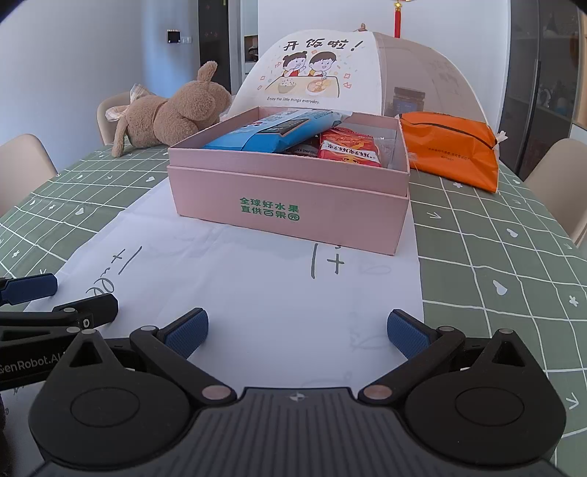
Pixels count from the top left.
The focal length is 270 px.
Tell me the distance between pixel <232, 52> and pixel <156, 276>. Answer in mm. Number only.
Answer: 4399
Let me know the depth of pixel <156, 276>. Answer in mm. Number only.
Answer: 183
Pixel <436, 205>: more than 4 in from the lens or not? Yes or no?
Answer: yes
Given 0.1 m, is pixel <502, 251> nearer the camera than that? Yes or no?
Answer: no
